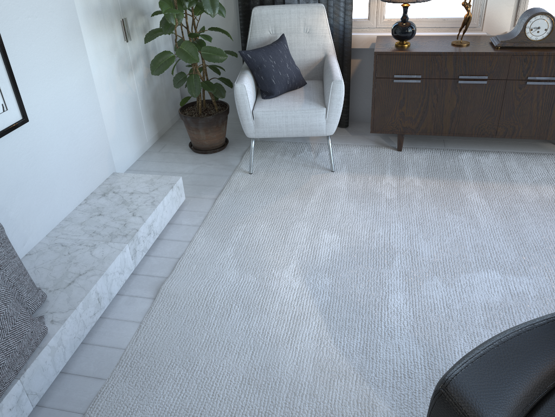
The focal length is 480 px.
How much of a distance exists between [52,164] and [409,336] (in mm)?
1602

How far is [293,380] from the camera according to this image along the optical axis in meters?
1.53

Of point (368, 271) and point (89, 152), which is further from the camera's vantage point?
point (89, 152)

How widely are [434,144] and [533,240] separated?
40.7 inches

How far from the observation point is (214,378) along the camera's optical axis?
5.09 feet

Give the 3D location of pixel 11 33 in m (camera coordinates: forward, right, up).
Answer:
(1.80, -0.99, 0.58)

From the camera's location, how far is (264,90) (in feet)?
8.84

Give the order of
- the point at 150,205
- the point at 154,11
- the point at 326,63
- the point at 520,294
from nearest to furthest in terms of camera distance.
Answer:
1. the point at 520,294
2. the point at 150,205
3. the point at 326,63
4. the point at 154,11

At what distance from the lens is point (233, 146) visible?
3112mm

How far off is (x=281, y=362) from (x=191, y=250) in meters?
0.75

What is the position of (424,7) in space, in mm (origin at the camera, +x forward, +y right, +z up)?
(2932, 898, 1105)

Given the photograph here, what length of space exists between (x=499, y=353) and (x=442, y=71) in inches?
74.0

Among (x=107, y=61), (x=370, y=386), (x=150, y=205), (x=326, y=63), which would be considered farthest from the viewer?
(x=326, y=63)

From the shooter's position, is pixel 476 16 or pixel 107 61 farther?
pixel 476 16

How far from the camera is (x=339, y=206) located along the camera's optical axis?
241 cm

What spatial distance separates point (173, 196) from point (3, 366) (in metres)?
1.15

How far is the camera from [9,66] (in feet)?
5.79

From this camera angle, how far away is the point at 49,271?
1.84 metres

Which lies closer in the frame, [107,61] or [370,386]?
[370,386]

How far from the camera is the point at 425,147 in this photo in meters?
2.96

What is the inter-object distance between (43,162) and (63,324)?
0.75 metres

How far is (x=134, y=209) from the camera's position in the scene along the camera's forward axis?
7.21 feet

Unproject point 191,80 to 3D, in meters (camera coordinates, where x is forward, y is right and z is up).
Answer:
(2.71, -0.49, 0.61)
